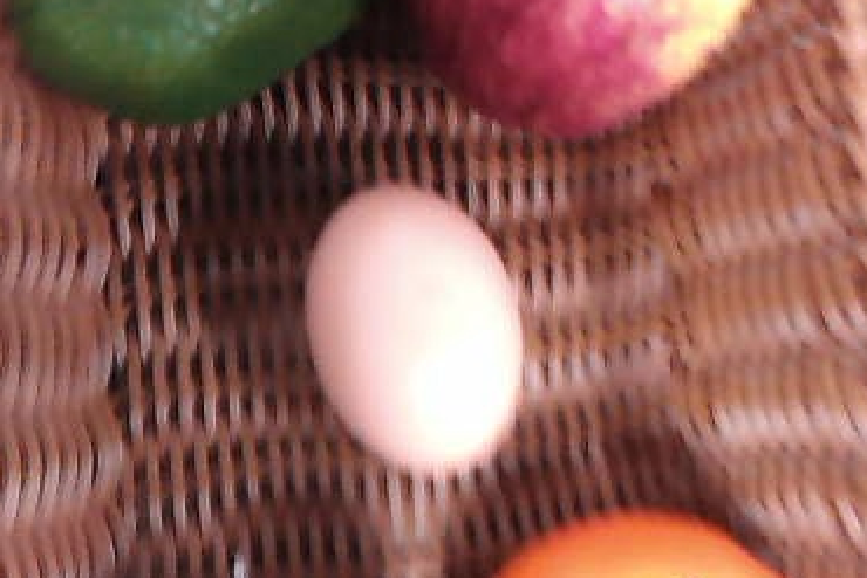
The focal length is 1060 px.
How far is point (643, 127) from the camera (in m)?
0.258
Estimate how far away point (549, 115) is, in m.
0.216
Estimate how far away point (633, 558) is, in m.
0.201
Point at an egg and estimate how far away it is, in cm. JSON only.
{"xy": [411, 298], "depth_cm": 20.6}
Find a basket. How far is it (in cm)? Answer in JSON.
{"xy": [94, 420], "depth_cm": 22.3}
